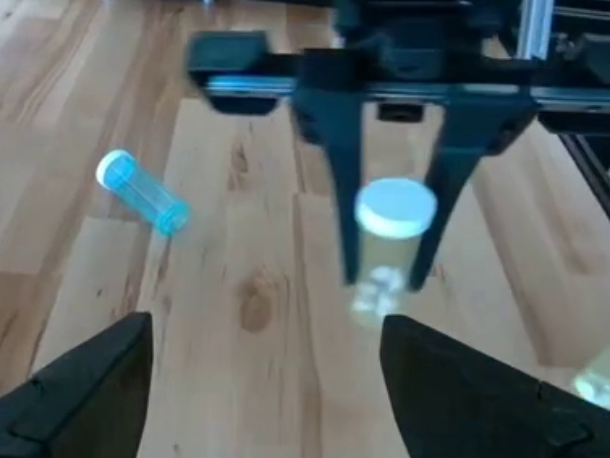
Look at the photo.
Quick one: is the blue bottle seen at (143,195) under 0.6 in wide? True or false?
False.
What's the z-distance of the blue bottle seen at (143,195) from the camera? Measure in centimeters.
It's roughly 32.6 cm from the lens.
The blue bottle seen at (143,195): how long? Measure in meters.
Roughly 0.068 m at its longest.
